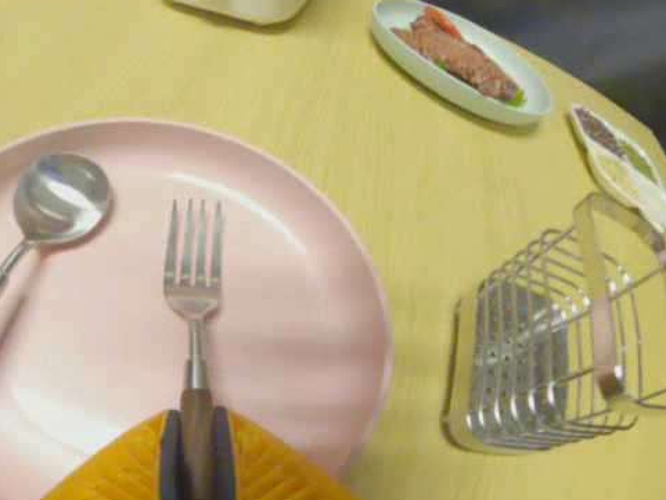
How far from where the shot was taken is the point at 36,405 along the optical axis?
142mm

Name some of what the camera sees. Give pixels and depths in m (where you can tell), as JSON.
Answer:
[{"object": "small seasoning dish", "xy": [622, 165]}, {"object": "fork", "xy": [193, 286], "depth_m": 0.192}, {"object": "wire cutlery holder", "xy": [561, 338]}, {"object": "pink plate", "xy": [280, 376], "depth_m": 0.186}]

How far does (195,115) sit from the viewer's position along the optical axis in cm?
26.5

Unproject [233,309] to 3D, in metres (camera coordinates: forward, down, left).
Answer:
(0.196, 0.030, 0.043)

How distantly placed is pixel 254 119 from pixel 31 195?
0.508 ft

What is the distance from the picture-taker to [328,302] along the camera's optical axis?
0.687 ft

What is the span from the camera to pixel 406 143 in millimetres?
321

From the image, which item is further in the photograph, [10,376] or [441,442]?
[441,442]

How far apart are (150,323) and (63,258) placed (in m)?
0.054

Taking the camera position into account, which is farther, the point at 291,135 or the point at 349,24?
the point at 349,24

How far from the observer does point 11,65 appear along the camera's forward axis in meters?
0.238

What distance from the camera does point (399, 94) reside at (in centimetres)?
36.0

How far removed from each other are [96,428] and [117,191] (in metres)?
0.131

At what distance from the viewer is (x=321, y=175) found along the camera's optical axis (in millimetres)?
271

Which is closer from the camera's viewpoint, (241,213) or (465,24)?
(241,213)

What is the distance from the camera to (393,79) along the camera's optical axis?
37.3cm

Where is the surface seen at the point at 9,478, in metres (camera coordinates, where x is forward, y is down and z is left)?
(0.115, 0.101, 0.111)

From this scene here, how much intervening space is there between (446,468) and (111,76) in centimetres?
33.9
